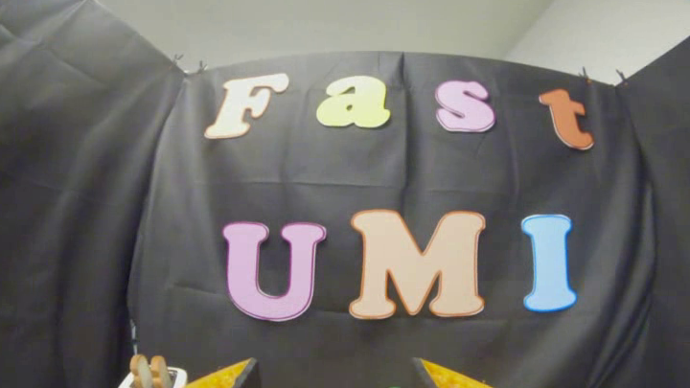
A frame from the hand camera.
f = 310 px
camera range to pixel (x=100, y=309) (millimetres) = 719
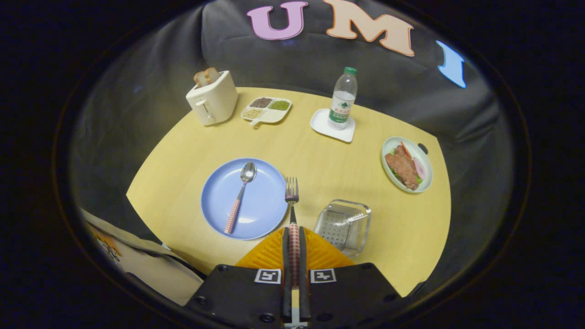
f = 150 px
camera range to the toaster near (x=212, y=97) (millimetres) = 358
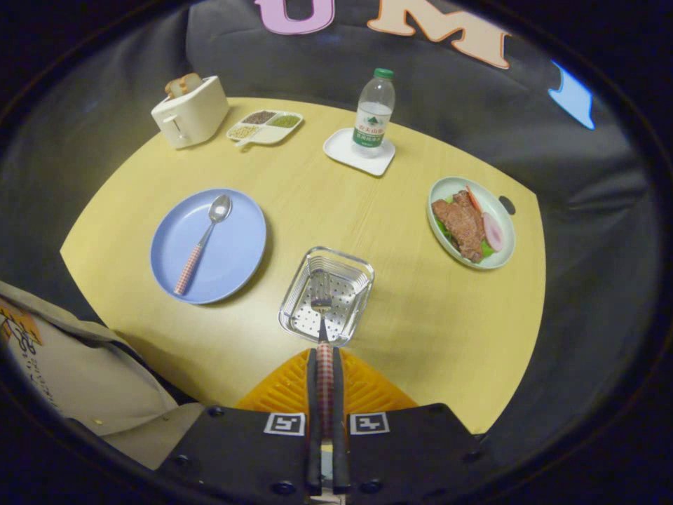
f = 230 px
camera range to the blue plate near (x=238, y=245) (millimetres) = 334
